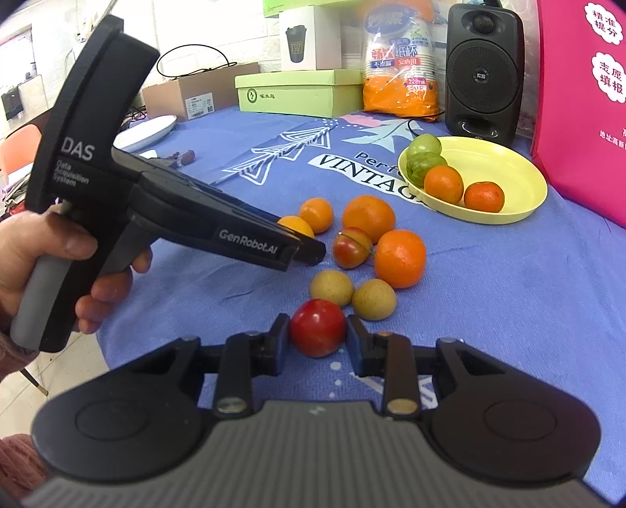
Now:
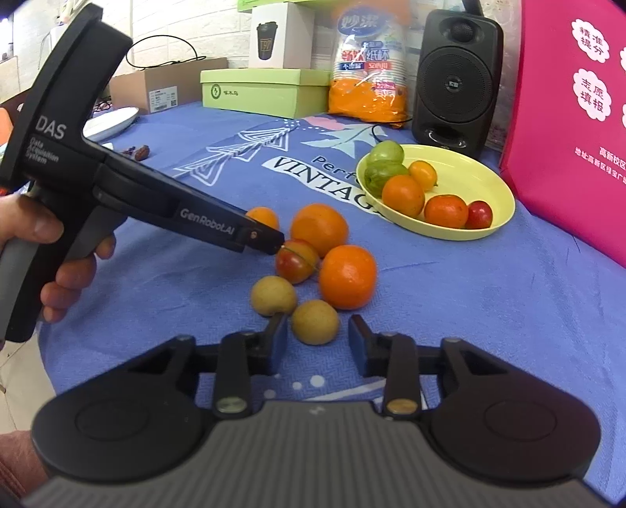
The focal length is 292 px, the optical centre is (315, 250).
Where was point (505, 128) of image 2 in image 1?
[533, 116]
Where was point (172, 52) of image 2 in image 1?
[201, 60]
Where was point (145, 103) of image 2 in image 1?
[182, 111]
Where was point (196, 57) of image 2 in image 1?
[228, 63]
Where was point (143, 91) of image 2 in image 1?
[179, 99]
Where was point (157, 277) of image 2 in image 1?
[219, 269]
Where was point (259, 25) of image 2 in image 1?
[288, 30]
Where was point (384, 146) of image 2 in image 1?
[422, 139]
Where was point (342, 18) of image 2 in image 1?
[368, 17]
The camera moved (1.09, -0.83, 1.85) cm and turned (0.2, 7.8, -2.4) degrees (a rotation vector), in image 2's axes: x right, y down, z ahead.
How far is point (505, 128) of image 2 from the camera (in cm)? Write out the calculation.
Same point in image 1: (533, 116)
Lens distortion: too large to triangulate
Depth ≈ 42.6 cm
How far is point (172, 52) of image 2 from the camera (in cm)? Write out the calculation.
Same point in image 1: (201, 60)
Lens distortion: too large to triangulate
Depth ≈ 76.4 cm
